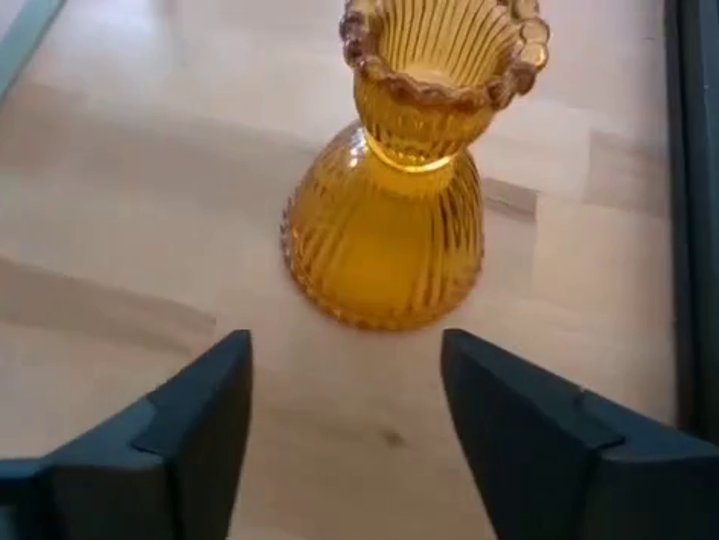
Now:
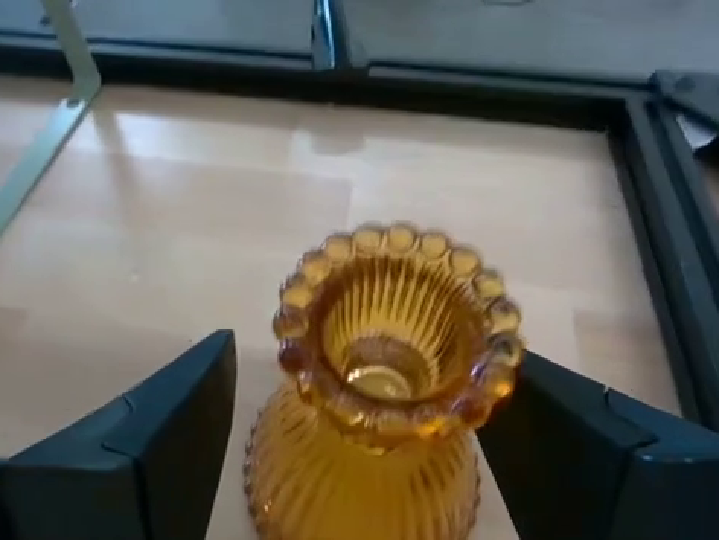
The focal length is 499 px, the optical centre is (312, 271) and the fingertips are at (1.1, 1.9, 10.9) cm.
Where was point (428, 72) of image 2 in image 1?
out of view
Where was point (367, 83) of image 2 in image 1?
out of view
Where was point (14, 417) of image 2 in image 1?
[91, 187]
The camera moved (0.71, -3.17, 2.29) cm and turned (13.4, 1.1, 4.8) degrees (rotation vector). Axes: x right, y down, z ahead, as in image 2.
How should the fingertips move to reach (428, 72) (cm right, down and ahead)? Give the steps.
Same point in image 1: out of view, so can't triangulate
Depth by eye ≈ 24.4 cm
Right of the camera = (x − centre x) × depth ÷ focal length = (428 − 312) × 24.4 ÷ 499 = 5.7 cm
Down from the camera = (y − centre y) × depth ÷ focal length = (72 − 271) × 24.4 ÷ 499 = -9.7 cm
Offset = (right, down, depth) − fingertips = (5.7, -9.7, 24.4) − (1.1, 1.9, 10.9) = (4.6, -11.6, 13.5) cm
Between the fingers? no
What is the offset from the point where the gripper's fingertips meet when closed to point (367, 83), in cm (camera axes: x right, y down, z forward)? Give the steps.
Same point in image 1: out of view, so can't triangulate
Depth by eye ≈ 24.5 cm
Right of the camera = (x − centre x) × depth ÷ focal length = (367 − 312) × 24.5 ÷ 499 = 2.7 cm
Down from the camera = (y − centre y) × depth ÷ focal length = (83 − 271) × 24.5 ÷ 499 = -9.2 cm
Offset = (right, down, depth) − fingertips = (2.7, -9.2, 24.5) − (1.1, 1.9, 10.9) = (1.6, -11.1, 13.6) cm
Between the fingers? no
